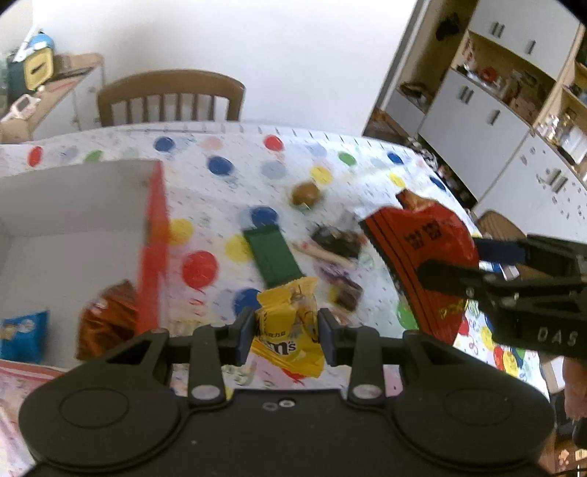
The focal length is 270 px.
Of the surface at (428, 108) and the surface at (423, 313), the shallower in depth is the surface at (423, 313).
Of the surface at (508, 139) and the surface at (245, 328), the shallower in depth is the surface at (245, 328).
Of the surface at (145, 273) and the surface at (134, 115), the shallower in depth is the surface at (145, 273).
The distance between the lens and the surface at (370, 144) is 60.6 centimetres.
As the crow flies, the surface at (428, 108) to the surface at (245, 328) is 279.9 centimetres.
